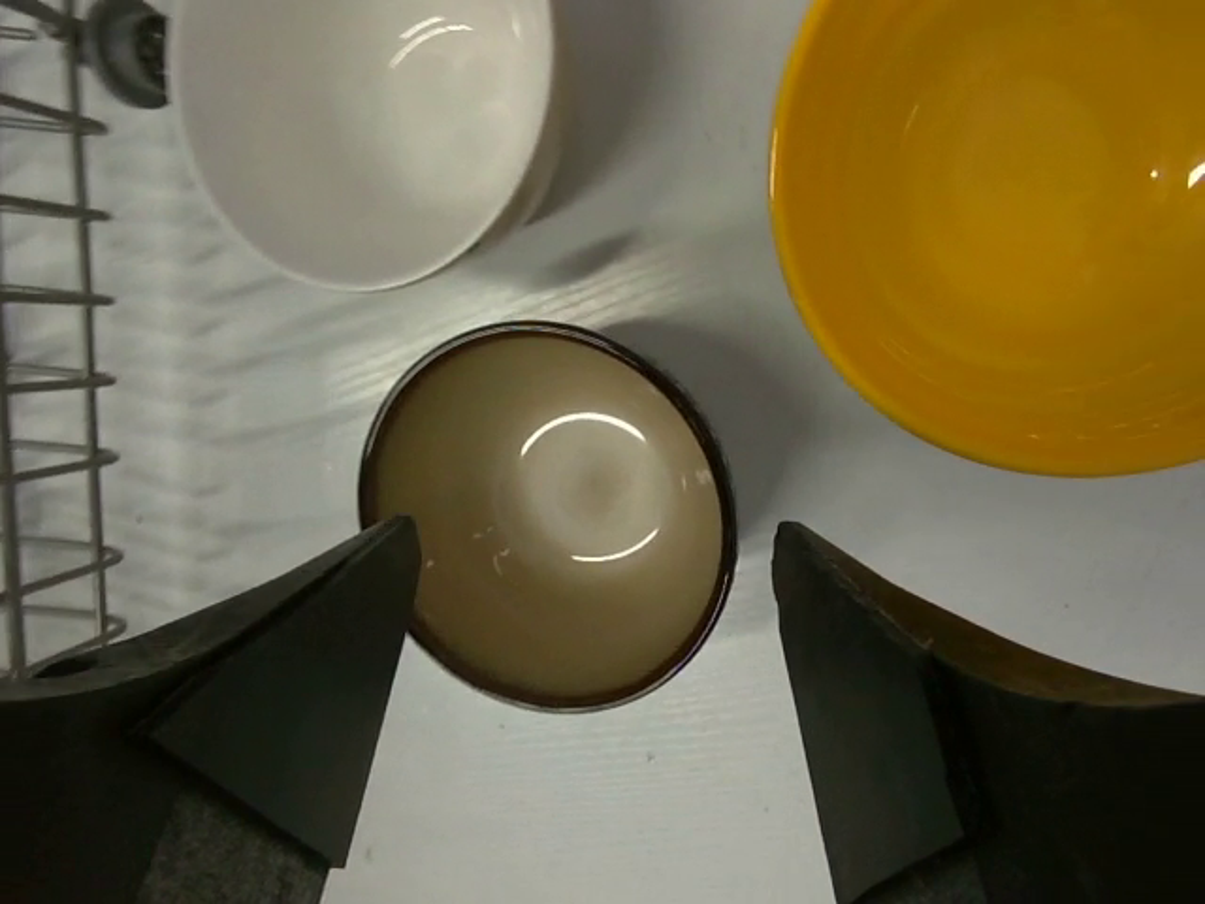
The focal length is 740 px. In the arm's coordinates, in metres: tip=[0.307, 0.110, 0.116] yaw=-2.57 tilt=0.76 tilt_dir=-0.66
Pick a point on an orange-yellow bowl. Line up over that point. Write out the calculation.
Orange-yellow bowl: pixel (989, 164)
Going straight down, the gripper lands at: (695, 455)
Offset right in the image ≈ 0.076 m
Offset up in the image ≈ 0.078 m
Image right, in the arm's axes = (cos(yaw), sin(yaw)) = (cos(-2.57), sin(-2.57)) = (-0.841, -0.541)
Image up, in the arm's axes = (-sin(yaw), cos(yaw)) = (0.541, -0.841)
Move = offset right · image right + offset up · image up = 0.076 · (-0.841, -0.541) + 0.078 · (0.541, -0.841) = (-0.022, -0.107) m
Goal = tip + move = (0.307, 0.110) + (-0.022, -0.107) = (0.285, 0.003) m
Distance to move = √((-0.022)² + (-0.107)²) = 0.109 m
Lined up already (within 0.02 m)? 0.109 ≥ 0.02, so no
